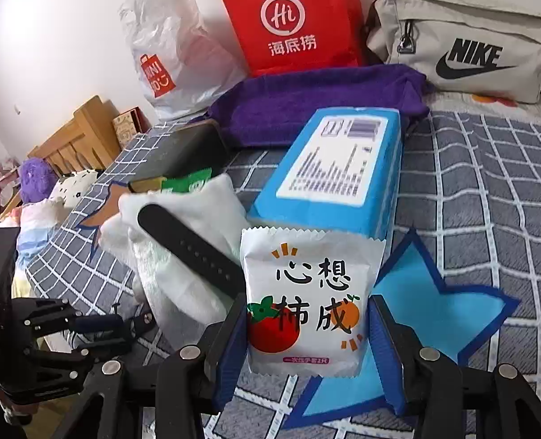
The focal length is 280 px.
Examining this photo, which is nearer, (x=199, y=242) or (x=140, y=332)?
(x=199, y=242)

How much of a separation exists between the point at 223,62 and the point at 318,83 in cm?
21.0

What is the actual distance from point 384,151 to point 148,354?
26.1cm

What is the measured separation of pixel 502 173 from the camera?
0.668ft

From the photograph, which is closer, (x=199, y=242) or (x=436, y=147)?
(x=199, y=242)

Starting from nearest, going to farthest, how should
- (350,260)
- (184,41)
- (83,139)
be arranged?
(350,260), (184,41), (83,139)

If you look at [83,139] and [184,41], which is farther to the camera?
[83,139]

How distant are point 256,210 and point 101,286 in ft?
0.78

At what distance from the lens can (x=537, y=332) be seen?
105 millimetres

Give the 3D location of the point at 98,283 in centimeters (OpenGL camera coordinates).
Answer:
(-21.9, -7.6, -29.1)

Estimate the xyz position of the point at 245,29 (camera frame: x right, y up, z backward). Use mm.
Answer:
(-62, 369, -443)

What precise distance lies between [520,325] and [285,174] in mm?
207

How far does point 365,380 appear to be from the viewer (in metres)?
0.14

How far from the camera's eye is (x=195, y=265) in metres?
0.17

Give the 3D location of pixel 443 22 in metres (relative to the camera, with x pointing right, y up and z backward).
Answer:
(0.250, 0.314, -0.280)

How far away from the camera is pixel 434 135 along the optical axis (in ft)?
0.91

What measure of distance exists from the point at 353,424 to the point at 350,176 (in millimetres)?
163

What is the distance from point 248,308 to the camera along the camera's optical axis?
0.352 feet

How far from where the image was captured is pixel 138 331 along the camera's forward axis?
0.741 feet

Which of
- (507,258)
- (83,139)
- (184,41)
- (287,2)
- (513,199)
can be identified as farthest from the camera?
(83,139)

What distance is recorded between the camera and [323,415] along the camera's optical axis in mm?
133

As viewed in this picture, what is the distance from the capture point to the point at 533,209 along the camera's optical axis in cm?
16.0

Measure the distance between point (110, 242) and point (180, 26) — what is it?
16.57 inches
